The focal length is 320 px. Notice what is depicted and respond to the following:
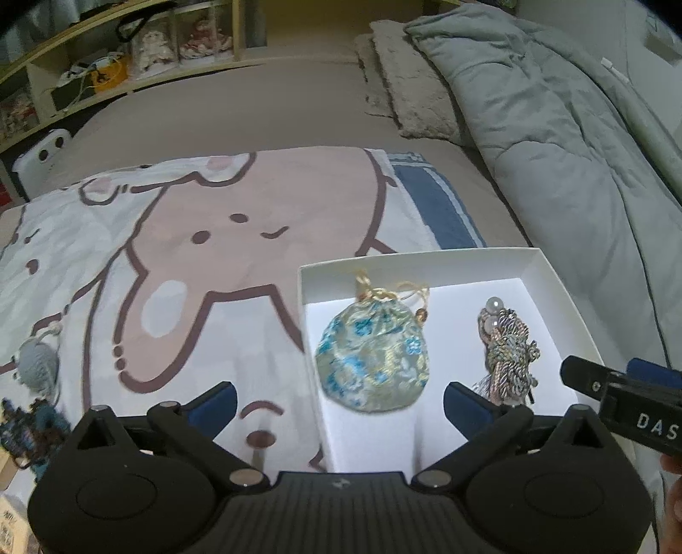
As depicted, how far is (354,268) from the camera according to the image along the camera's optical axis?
27.2 centimetres

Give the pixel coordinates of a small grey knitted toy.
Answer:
[38, 366]

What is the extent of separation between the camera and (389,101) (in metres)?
0.58

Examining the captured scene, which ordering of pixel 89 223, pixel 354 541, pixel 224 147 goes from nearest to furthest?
pixel 354 541 → pixel 89 223 → pixel 224 147

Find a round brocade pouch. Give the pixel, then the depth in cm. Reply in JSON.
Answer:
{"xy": [371, 356], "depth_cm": 24.1}

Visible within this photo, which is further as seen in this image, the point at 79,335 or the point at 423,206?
the point at 423,206

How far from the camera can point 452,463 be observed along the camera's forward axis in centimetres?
6.5

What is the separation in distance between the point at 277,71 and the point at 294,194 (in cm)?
56.7

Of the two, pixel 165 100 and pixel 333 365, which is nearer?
pixel 333 365

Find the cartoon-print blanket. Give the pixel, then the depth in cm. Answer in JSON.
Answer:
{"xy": [192, 255], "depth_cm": 31.6}

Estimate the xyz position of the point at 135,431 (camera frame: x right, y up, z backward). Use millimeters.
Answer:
(-64, -38, -79)

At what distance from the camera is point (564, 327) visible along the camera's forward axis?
0.920 feet

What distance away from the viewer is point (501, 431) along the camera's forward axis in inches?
2.99

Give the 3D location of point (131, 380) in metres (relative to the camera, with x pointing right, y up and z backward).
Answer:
(-0.188, -0.063, -0.237)

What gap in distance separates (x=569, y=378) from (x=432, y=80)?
2.025ft

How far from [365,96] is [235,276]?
592mm

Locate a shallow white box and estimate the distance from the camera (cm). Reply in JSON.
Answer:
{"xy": [409, 259], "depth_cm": 28.1}

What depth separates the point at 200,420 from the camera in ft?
0.34

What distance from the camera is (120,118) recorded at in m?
0.52

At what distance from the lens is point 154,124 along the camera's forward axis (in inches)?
19.53

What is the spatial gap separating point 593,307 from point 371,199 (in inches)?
12.60
